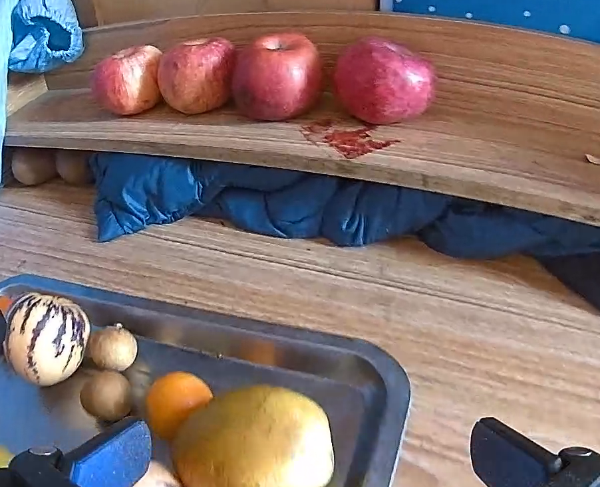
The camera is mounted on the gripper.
### What depth does the camera see the large yellow fruit at pixel <255, 448> at?
17.2cm

### How much more distant from the viewpoint is the dark blue jacket at pixel <305, 210> than pixel <242, 406>?
15.9cm

### If I'm looking through this camera, how far away is the wooden shelf at pixel <538, 137>?
30.8cm

### Along the viewing direction, how far away is pixel <376, 187>?
31.6cm

### Quick one: depth of pixel <387, 105>?
31.0cm

